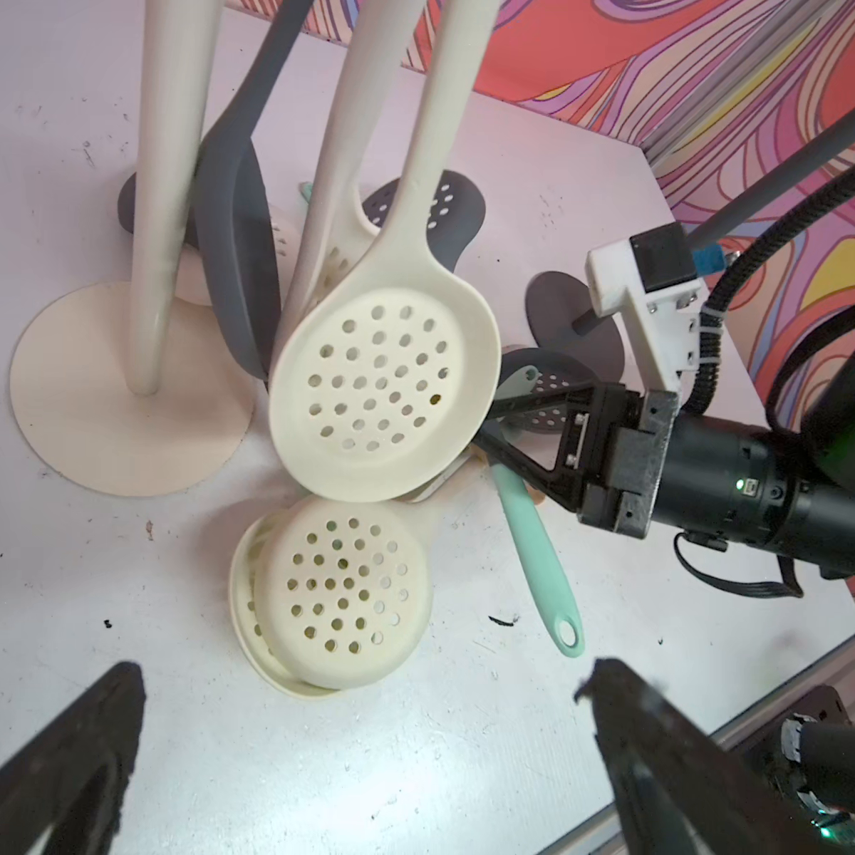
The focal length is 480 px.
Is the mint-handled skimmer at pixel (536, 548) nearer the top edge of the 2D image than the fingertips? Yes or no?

yes

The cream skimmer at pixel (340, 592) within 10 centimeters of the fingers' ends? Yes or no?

no

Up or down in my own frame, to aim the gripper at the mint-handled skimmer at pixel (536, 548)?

down

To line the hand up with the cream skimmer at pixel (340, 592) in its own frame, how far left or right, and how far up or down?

left: 1.3 centimeters, down: 10.5 centimeters

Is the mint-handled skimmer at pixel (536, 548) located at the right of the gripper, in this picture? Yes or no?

yes

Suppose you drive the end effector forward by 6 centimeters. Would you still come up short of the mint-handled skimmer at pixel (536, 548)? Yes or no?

yes

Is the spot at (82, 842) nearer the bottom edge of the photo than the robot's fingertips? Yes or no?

yes

